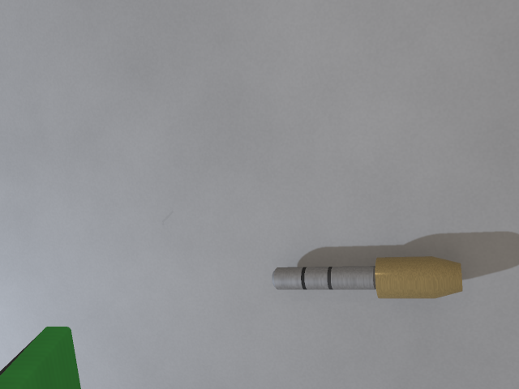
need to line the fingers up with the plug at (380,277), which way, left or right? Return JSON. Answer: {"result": "right"}
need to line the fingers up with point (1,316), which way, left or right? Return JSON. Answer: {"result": "left"}
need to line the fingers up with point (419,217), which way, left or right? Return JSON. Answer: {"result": "right"}
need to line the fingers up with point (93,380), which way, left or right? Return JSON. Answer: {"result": "left"}
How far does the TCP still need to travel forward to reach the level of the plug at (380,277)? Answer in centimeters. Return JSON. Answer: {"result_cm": 2.7}
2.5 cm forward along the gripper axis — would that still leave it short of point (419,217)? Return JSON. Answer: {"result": true}
